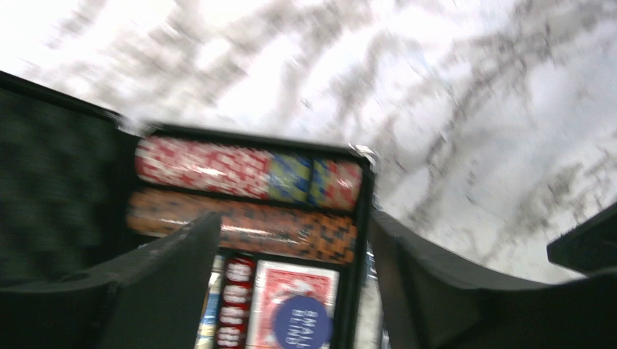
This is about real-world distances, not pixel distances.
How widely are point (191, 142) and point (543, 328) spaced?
25.7 cm

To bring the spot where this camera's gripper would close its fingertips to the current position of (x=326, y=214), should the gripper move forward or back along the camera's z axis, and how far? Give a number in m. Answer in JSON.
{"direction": "forward", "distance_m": 0.113}

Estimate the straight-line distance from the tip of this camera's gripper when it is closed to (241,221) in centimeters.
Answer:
11.1

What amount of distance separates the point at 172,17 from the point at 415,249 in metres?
0.323

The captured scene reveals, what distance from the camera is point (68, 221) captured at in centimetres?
23.0

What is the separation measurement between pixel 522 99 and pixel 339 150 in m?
0.190

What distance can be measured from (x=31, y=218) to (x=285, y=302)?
0.612 feet

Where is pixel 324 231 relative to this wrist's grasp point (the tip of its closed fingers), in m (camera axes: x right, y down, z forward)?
(0.018, 0.023, 0.097)

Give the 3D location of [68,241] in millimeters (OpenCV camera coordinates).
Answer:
(-180, 47, 231)

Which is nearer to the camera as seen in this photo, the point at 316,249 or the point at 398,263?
the point at 398,263

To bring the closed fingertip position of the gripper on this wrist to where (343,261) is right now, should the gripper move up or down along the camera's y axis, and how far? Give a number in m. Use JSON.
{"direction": "down", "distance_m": 0.048}

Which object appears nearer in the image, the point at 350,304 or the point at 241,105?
the point at 350,304

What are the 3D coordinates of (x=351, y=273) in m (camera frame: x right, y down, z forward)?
(0.031, 0.076, 0.249)

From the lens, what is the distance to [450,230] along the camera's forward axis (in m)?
0.292

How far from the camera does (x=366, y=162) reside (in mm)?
260

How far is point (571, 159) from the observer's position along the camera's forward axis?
0.294m

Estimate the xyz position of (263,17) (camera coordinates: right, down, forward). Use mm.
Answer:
(-47, -156, 305)

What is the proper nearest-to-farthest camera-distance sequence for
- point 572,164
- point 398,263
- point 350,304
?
point 398,263
point 350,304
point 572,164

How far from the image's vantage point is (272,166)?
250mm

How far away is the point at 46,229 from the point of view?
21.6cm

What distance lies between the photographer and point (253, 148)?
0.862 ft

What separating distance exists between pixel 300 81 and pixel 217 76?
0.263 ft

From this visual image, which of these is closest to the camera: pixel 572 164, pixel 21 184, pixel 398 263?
pixel 398 263

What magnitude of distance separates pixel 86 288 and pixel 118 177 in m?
0.228

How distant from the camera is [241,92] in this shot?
301mm

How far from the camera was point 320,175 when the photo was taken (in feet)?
0.818
